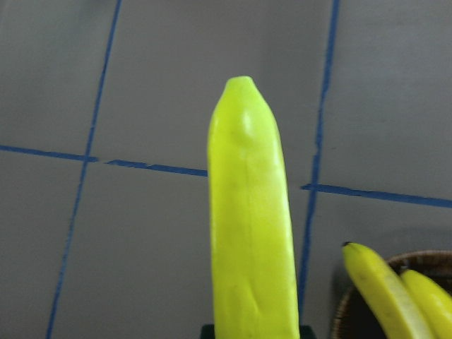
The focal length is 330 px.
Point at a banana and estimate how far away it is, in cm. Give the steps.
Location: (380, 286)
Edges: (367, 304), (402, 282)
Apparent size = √((402 − 367)² + (304 − 282)²) = 41 px
Physical size ≈ 4.0 cm
Depth = focal length × physical size ÷ apparent size = 330 × 4.0 ÷ 41 = 32.2 cm
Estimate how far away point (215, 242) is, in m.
0.119
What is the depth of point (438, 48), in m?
0.419
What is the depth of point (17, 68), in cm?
69.1
